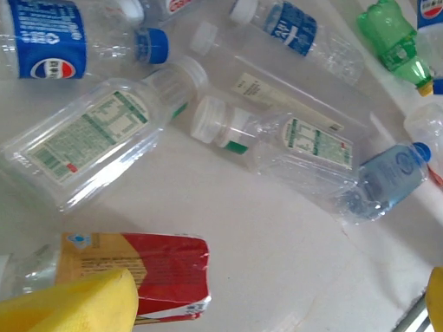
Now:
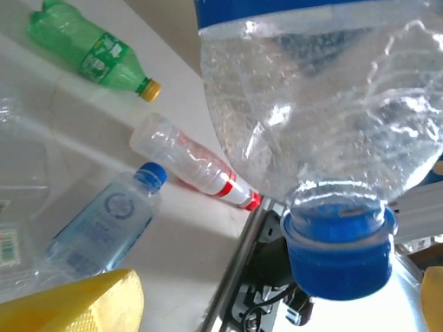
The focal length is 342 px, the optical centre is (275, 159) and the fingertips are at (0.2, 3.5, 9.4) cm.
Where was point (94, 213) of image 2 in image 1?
[389, 160]
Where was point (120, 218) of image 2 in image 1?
[404, 172]
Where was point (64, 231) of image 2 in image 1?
[368, 163]
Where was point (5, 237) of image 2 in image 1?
[346, 148]
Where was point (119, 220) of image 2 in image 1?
[403, 174]
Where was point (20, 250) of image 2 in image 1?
[351, 161]
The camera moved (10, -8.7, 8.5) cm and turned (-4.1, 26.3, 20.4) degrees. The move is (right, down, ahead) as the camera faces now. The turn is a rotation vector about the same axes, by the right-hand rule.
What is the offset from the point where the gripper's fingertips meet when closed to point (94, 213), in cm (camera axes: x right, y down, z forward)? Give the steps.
In image 1: (389, 160)
Lens distortion: small
With the camera's turn undone = (389, 160) rotated by (4.1, -26.3, -20.4) degrees = (220, 125)
Parallax in x = 220 - 94 = 126 px
Pixels from centre = 220 - 275 = -55 px
Depth = (focal length * move right - pixels from centre * move ahead) / parallax = (342 * 10 - (-55) * 8.5) / 126 = (3420 - (-467.5)) / 126 = 3887.5 / 126 = 30.9 cm
Right of the camera: about -16.5 cm
Down from the camera: about 5.0 cm
From the fingertips = (right, down, depth) - fingertips = (-16.5, 5.0, 30.9) - (0.2, 3.5, 9.4) = (-16.7, 1.5, 21.5) cm
If I closed now, would that point be between the fingertips? no
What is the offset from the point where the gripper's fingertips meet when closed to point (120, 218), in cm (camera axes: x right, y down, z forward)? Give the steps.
In image 1: (404, 172)
Lens distortion: small
With the camera's turn undone = (404, 172) rotated by (4.1, -26.3, -20.4) degrees = (237, 131)
Parallax in x = 237 - 120 = 117 px
Pixels from centre = 237 - 275 = -38 px
Depth = (focal length * move right - pixels from centre * move ahead) / parallax = (342 * 10 - (-38) * 8.5) / 117 = (3420 - (-323)) / 117 = 3743 / 117 = 32.0 cm
Right of the camera = (x - centre x) * depth / focal length = (120 - 275) * 32.0 / 342 = -14.5 cm
Down from the camera = (y - centre y) * depth / focal length = (218 - 159) * 32.0 / 342 = 5.5 cm
From the fingertips = (right, down, depth) - fingertips = (-14.5, 5.5, 32.0) - (0.2, 3.5, 9.4) = (-14.7, 2.0, 22.6) cm
If I closed now, would that point be between the fingertips? no
